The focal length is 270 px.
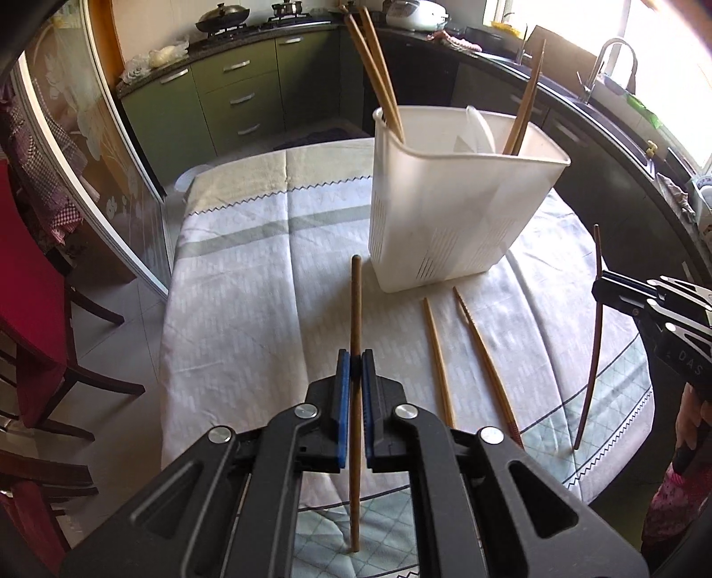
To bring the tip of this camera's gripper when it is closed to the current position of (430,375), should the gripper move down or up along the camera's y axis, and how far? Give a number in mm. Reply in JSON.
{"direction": "down", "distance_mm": 37}

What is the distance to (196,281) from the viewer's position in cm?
26.2

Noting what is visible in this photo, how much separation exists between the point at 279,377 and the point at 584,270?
408 millimetres

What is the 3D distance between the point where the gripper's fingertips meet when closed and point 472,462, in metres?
0.08

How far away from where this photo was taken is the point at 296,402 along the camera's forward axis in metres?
0.21

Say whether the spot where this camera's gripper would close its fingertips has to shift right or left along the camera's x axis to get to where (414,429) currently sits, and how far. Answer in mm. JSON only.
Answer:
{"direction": "right", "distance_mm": 18}

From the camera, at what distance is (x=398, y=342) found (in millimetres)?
237

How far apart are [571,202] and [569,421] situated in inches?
32.07

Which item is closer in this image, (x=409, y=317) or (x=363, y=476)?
(x=363, y=476)

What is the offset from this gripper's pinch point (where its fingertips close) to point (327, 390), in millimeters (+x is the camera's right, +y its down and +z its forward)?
(-9, 1, -37)

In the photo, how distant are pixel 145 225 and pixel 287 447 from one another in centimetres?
123.6

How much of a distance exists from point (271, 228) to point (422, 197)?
20.1 cm

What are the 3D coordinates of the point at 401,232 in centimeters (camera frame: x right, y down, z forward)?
(3.2, -3.9, 17.7)

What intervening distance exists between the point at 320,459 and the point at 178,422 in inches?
8.32

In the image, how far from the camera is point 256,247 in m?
0.28

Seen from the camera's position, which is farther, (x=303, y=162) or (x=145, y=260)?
(x=145, y=260)

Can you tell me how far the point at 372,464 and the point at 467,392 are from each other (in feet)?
0.60

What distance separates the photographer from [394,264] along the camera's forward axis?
0.698 feet

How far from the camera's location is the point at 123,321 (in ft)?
3.13

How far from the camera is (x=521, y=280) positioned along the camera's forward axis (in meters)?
0.27

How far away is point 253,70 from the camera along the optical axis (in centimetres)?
104.5

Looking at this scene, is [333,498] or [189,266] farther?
[189,266]

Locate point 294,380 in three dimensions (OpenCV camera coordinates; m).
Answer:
(-0.050, 0.075, 0.219)

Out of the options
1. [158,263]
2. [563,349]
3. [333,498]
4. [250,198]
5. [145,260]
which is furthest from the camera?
[158,263]

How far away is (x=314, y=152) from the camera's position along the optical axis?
373mm

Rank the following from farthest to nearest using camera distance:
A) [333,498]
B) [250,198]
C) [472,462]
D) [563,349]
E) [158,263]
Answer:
[158,263], [250,198], [563,349], [333,498], [472,462]

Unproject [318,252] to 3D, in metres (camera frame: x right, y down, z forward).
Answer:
(-0.036, -0.041, 0.282)
